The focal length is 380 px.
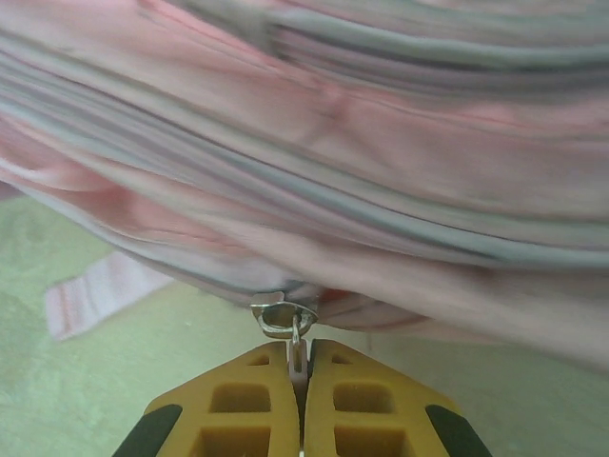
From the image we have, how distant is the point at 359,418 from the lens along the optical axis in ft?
0.20

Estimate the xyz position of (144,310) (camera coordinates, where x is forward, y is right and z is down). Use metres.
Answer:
(0.160, -0.068, 0.036)

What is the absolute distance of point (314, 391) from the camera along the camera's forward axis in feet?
0.22

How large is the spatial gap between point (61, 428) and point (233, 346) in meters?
0.09

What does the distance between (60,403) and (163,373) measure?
54 mm

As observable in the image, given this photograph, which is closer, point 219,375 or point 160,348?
point 219,375

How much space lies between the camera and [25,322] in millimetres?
179

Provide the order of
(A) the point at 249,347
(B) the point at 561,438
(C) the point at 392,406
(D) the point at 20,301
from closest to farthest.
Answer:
1. (C) the point at 392,406
2. (B) the point at 561,438
3. (A) the point at 249,347
4. (D) the point at 20,301

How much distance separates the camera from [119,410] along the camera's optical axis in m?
0.15

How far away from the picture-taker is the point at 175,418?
0.06m

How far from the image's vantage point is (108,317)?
16.5 cm

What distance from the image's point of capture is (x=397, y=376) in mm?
73

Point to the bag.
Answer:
[333,171]

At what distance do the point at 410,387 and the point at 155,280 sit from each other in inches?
4.89

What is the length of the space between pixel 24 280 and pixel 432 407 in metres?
0.20

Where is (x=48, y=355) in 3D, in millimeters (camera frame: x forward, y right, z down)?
(171, -117, 59)

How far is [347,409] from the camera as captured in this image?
7.2cm

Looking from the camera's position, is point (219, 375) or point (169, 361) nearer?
point (219, 375)
